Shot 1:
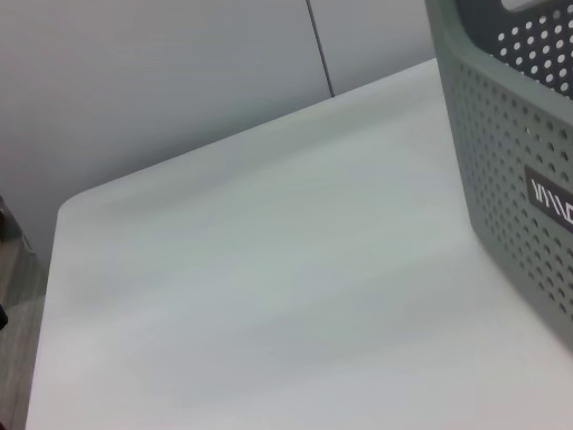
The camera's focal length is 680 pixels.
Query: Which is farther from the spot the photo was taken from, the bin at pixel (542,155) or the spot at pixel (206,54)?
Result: spot at pixel (206,54)
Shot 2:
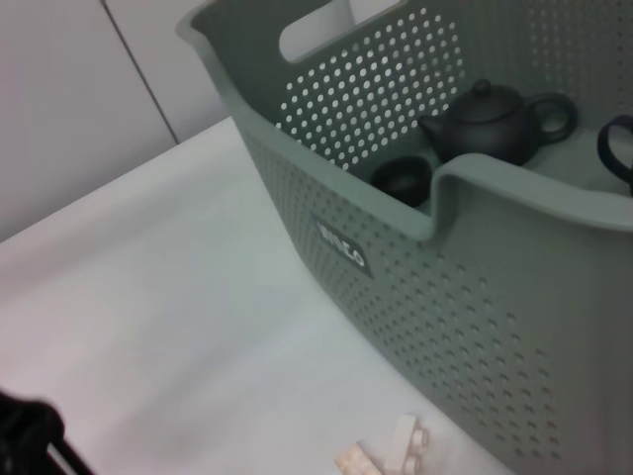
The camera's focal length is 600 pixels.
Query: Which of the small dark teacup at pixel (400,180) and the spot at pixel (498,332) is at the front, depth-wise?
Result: spot at pixel (498,332)
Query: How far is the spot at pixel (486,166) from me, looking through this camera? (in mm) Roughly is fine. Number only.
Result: 150
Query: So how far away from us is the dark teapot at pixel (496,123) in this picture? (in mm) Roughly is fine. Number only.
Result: 449
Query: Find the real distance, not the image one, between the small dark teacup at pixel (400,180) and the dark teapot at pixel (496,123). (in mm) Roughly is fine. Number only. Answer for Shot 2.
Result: 85
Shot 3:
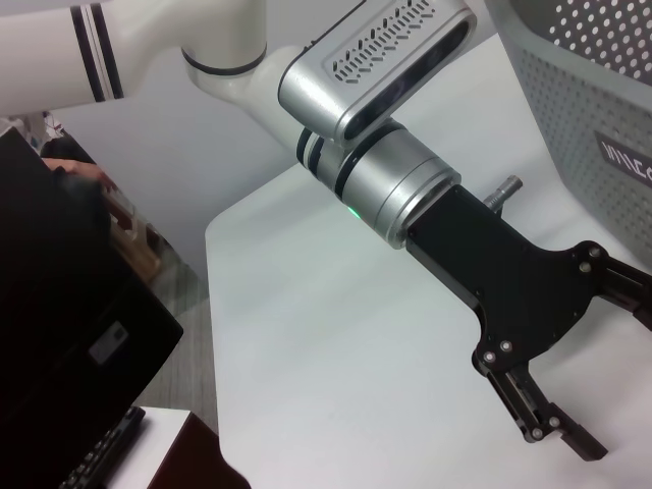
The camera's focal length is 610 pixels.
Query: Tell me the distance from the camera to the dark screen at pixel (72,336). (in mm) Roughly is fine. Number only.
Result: 741
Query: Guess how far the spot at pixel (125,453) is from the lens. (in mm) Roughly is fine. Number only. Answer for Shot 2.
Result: 379
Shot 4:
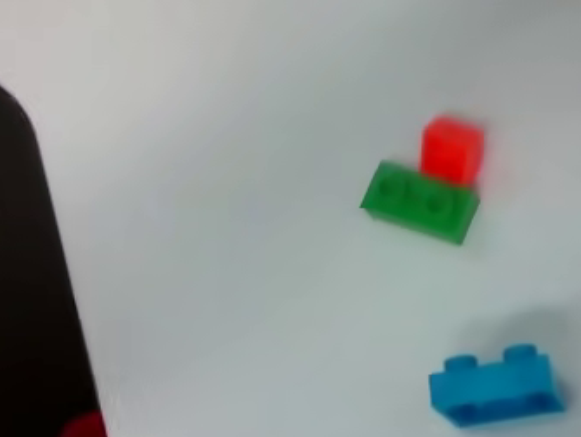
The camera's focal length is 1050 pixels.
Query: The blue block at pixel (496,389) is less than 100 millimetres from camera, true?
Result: No
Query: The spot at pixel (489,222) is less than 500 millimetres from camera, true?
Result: Yes
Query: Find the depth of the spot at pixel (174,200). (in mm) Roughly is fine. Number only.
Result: 355
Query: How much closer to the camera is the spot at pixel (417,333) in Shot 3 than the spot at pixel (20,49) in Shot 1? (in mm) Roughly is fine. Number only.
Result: 255
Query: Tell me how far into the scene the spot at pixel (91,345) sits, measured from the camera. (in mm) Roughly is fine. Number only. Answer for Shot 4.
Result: 348
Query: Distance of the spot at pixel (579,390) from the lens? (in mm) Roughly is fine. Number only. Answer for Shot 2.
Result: 182
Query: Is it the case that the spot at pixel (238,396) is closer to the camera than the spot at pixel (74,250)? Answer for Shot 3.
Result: Yes
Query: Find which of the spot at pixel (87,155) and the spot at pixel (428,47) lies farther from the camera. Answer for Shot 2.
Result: spot at pixel (87,155)
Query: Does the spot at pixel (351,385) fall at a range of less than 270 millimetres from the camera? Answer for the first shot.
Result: No
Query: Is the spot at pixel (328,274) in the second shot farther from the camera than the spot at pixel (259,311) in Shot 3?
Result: No
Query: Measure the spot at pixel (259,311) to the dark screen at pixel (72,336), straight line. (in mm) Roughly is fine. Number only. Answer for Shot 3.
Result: 289
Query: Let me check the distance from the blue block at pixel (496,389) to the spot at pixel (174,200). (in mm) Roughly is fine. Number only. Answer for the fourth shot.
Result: 138
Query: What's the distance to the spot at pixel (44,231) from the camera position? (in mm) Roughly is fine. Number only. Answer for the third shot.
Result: 687
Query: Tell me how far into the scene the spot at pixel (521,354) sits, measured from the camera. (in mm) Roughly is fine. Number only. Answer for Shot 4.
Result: 266
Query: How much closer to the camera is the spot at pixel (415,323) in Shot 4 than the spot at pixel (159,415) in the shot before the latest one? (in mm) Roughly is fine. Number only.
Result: 607
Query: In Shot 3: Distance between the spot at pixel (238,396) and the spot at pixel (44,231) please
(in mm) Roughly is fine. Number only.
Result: 329
